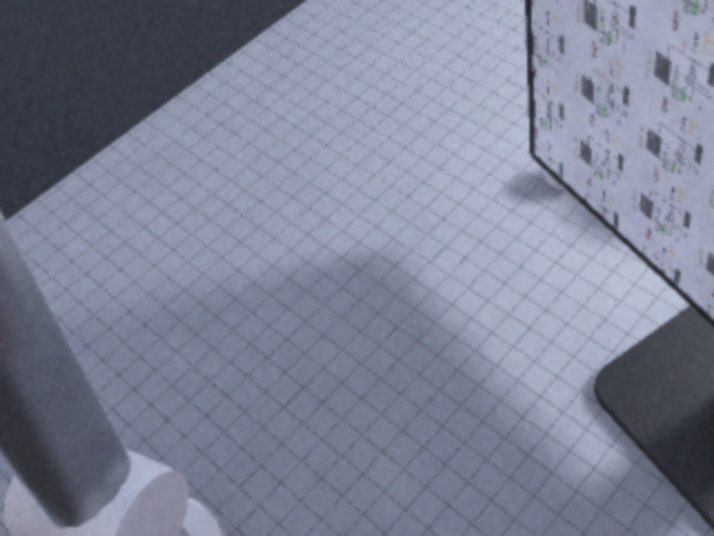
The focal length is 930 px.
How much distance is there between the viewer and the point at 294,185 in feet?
3.318

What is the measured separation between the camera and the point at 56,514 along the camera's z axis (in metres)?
0.621

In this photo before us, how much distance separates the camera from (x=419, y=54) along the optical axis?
1.102 m

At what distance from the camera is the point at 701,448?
75.5 cm

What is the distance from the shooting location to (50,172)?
1.975 metres
